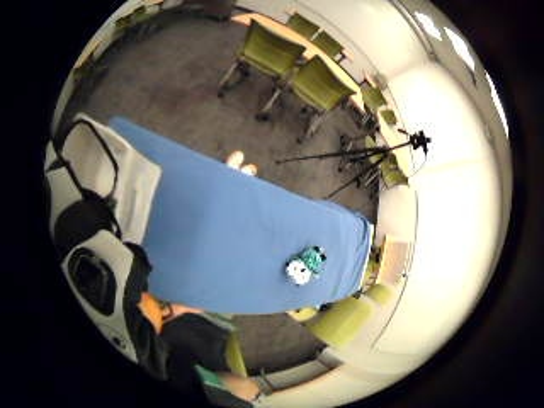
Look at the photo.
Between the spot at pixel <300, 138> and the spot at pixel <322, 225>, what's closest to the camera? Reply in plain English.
In this photo, of the spot at pixel <300, 138> and the spot at pixel <322, 225>, the one closer to the camera is the spot at pixel <322, 225>.
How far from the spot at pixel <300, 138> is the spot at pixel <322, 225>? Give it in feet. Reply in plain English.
The straight-line distance between the spot at pixel <322, 225> and the spot at pixel <300, 138> is 3.7 ft.
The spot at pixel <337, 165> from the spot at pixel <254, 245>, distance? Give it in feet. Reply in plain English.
The distance of the spot at pixel <337, 165> from the spot at pixel <254, 245> is about 5.6 ft.
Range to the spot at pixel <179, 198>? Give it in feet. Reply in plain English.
The spot at pixel <179, 198> lies at roughly 0.9 ft from the camera.
